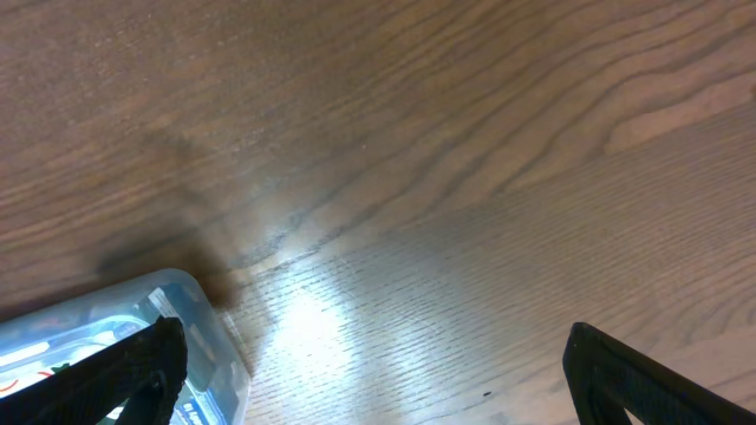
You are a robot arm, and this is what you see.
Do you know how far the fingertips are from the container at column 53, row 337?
212 mm
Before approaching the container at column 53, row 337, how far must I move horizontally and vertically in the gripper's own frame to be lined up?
176 mm left, 78 mm down
